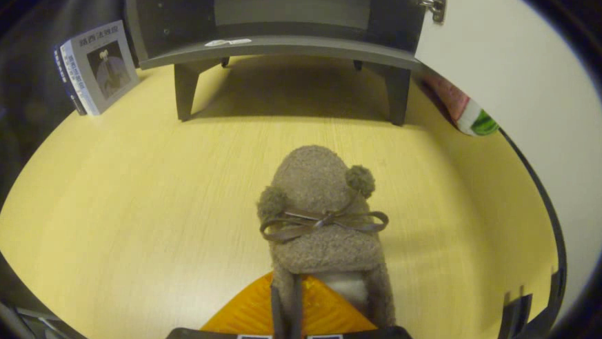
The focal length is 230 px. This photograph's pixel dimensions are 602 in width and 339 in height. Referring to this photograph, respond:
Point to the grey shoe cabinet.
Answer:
[286,7]

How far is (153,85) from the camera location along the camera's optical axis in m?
0.404

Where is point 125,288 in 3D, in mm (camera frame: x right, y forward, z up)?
(-158, 128, -119)

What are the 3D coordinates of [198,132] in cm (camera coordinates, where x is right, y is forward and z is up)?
(-13.6, 27.9, 5.9)

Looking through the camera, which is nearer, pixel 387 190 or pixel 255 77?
pixel 387 190

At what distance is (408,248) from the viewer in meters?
0.184

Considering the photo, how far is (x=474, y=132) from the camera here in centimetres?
33.3

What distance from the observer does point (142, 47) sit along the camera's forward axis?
17.5 cm

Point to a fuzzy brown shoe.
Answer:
[320, 221]

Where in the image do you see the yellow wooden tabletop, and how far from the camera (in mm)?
(134, 208), 189 mm

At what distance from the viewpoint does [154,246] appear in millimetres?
165

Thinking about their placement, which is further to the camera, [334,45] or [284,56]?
[284,56]

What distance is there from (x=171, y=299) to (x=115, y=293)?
0.065 metres

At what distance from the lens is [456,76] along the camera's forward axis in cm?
16.4

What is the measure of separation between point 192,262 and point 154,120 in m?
0.269

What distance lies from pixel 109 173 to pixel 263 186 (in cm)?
21.2

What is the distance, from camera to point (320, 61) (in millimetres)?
503

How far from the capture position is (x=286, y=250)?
120 mm

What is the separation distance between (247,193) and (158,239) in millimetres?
103

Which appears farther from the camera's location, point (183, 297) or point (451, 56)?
point (451, 56)
